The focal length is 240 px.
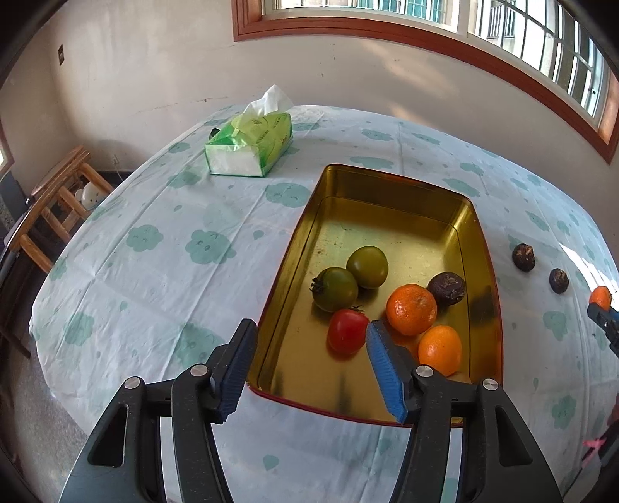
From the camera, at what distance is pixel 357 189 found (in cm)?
26.8

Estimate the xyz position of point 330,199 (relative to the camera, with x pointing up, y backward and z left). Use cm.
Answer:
(7.7, -28.2, -2.4)

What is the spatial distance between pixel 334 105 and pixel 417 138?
0.401 m

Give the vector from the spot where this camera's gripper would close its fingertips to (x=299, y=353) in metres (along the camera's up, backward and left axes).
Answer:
(-0.037, -0.047, 0.008)

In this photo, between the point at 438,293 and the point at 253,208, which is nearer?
the point at 438,293

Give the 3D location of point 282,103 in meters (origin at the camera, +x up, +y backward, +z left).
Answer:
(0.255, -0.319, 0.045)

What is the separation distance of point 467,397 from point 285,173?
0.329 metres

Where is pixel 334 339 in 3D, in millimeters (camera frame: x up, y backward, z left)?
(-56, -165, -17)

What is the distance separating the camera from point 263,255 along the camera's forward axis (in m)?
0.237

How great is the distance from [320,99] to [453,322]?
79.2 centimetres

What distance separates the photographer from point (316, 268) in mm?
225

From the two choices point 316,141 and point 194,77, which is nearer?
point 316,141

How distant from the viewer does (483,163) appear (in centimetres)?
39.2

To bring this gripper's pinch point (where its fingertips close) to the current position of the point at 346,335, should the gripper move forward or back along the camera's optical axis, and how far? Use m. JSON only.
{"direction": "forward", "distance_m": 0.033}

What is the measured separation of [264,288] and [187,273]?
0.085m

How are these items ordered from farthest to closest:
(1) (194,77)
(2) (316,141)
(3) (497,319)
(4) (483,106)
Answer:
(1) (194,77) → (4) (483,106) → (2) (316,141) → (3) (497,319)

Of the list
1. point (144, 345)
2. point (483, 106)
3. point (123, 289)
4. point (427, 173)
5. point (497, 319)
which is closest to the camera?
point (497, 319)

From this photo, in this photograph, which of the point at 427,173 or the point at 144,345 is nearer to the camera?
the point at 144,345

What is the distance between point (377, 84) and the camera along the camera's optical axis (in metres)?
0.577

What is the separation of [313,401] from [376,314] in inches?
3.58

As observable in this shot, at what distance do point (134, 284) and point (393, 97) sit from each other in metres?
0.813

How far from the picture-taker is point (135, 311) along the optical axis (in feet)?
0.634

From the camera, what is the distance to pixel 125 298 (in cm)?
20.1

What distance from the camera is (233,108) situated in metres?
0.543

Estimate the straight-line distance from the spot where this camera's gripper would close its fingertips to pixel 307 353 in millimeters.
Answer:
60

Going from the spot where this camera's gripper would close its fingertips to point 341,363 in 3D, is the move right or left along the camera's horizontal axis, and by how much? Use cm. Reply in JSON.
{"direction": "right", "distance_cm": 2.5}

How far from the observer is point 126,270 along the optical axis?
223 mm
